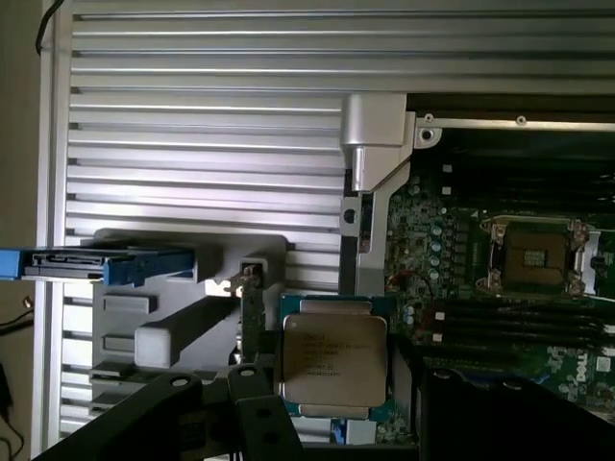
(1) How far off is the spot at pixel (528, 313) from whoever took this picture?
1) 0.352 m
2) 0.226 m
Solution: 1) 0.352 m
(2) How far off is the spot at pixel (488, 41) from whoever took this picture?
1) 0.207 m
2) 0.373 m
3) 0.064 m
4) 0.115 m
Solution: 2) 0.373 m
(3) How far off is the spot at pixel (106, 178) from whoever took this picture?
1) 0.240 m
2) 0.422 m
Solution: 2) 0.422 m
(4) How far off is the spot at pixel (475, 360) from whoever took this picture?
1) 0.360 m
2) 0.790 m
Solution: 1) 0.360 m
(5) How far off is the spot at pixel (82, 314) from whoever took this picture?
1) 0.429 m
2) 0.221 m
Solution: 1) 0.429 m
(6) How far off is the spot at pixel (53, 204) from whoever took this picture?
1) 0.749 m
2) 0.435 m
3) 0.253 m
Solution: 2) 0.435 m
